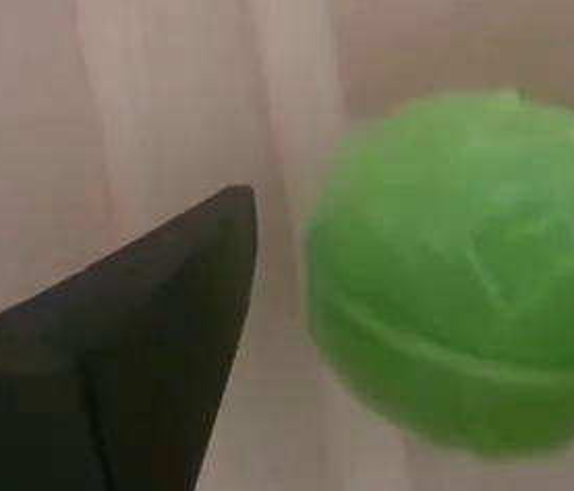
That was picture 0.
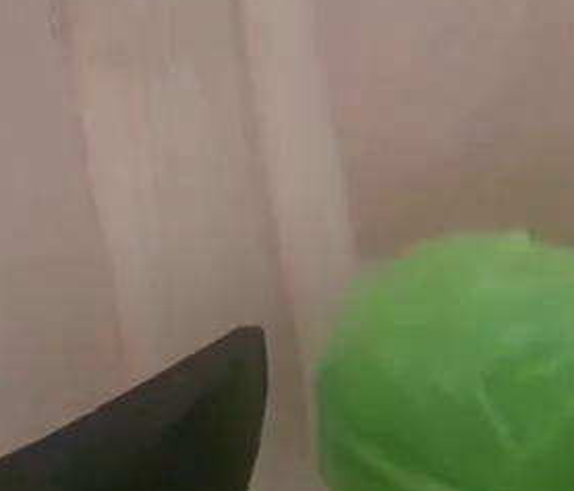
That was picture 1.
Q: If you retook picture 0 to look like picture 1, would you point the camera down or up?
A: Up.
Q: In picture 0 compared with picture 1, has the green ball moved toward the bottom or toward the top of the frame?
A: Toward the top.
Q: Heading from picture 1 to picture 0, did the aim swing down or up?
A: Down.
